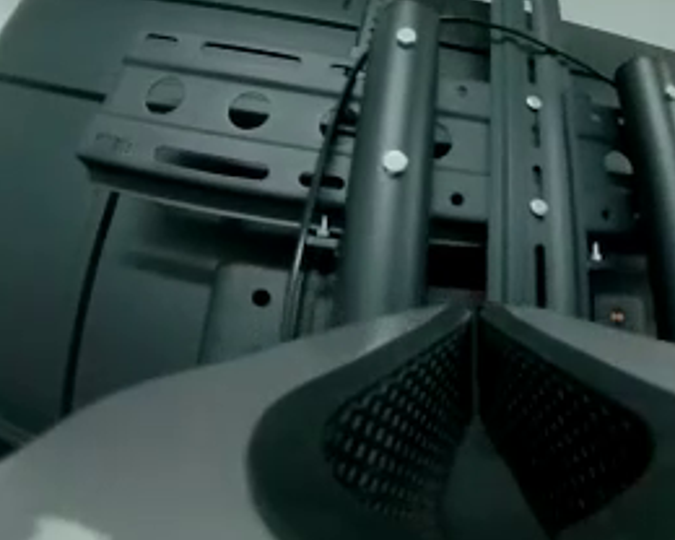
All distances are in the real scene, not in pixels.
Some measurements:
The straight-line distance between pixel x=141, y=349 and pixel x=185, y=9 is 0.342 metres.
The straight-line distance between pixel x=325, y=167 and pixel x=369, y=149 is 0.051 metres.
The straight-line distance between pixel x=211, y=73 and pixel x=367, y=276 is 0.195 metres.
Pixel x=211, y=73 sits 0.277 metres from the camera.
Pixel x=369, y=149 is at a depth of 0.215 metres.
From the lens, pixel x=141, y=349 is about 0.333 metres away.
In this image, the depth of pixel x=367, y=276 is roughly 0.204 metres.
